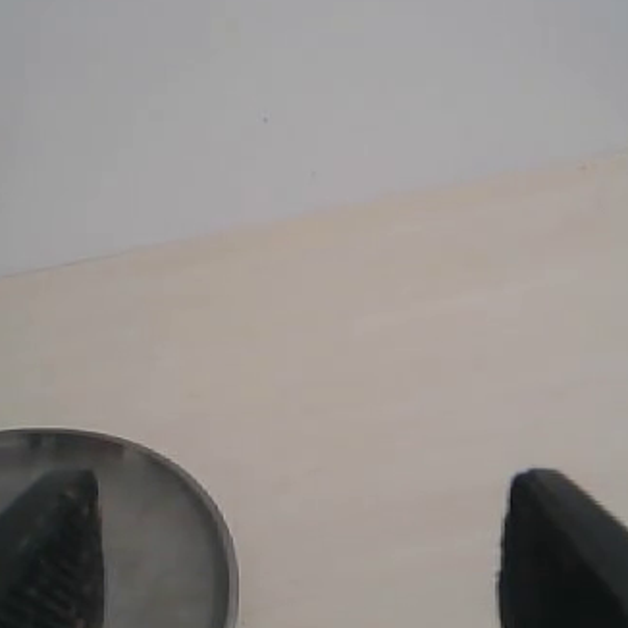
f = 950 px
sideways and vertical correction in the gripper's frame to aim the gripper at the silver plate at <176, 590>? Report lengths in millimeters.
50 mm to the left, 186 mm down.
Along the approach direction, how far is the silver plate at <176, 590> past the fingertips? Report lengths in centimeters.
About 22.1 cm.
